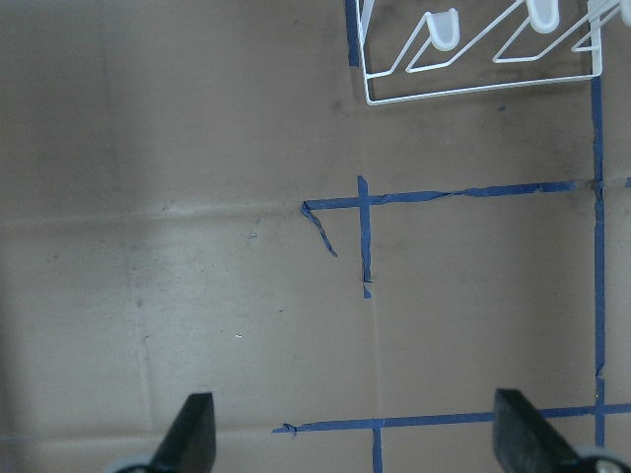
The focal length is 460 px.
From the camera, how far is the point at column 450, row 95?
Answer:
45.8 centimetres or so.
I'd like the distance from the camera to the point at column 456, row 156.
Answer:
Roughly 46.5 centimetres.
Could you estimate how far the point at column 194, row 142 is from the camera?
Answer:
Around 47.0 centimetres.
